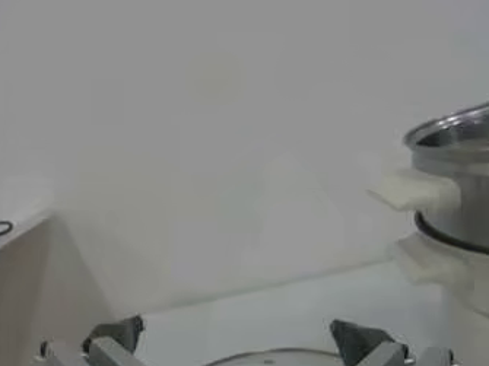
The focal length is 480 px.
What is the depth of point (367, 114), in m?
0.674
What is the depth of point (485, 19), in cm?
63.5
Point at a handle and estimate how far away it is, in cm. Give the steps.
Position in the image: (410, 188)
Endpoints: (371, 188), (459, 193)
Span in the image = √((459 − 371)² + (193 − 188)²) = 88 px
True span ≈ 6.7 cm
Distance = focal length × true span / span in the image = 480 × 6.7 / 88 = 36.5 cm
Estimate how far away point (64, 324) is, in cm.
78.4
